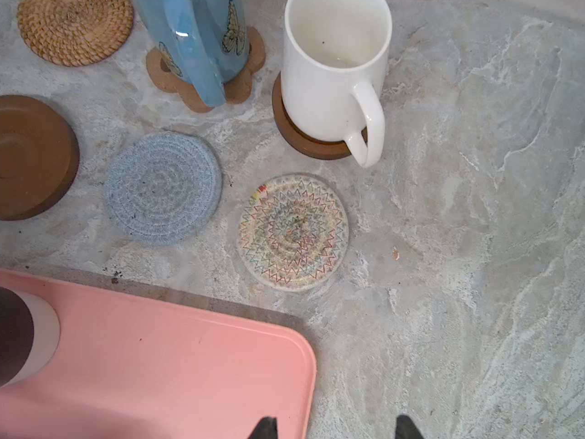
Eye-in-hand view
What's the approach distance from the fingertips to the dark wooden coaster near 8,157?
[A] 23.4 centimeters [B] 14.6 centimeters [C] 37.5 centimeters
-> A
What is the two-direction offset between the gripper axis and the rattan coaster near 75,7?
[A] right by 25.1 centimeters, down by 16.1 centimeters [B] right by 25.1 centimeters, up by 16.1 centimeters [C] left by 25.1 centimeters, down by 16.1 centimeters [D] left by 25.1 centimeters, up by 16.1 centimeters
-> D
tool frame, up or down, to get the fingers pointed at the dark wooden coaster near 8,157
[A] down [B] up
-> B
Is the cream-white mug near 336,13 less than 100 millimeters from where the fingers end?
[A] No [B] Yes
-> A
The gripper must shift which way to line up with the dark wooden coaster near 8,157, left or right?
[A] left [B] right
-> A
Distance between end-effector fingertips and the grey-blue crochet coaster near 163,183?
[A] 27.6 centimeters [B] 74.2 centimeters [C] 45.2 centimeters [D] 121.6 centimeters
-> A
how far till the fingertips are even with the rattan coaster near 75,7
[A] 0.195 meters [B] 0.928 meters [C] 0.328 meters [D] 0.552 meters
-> C
